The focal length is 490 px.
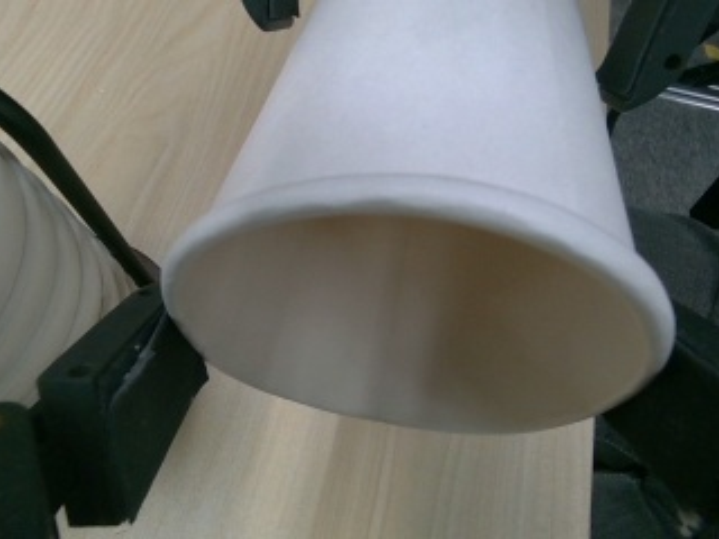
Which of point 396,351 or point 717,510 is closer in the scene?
point 717,510

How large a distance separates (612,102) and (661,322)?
7.3cm

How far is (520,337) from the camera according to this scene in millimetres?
93

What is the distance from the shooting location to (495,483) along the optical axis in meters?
0.204

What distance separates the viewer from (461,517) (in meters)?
0.197

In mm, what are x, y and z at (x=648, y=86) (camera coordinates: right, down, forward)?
(61, -39, 104)

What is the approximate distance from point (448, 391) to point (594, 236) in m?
0.055

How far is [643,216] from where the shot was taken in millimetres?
356

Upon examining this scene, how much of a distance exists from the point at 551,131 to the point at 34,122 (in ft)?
0.370

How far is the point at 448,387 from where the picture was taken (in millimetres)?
100

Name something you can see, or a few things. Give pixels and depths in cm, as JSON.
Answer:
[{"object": "held cup", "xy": [439, 126], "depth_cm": 5.9}]

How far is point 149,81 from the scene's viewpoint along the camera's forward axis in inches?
10.61

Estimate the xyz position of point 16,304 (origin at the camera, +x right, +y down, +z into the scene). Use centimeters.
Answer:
(-7.7, 0.8, 10.6)

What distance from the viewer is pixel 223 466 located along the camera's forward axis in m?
0.195

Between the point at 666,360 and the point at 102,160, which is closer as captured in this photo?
the point at 666,360

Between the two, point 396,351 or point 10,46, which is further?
point 10,46

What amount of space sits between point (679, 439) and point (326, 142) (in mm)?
64

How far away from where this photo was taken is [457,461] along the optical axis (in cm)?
20.6
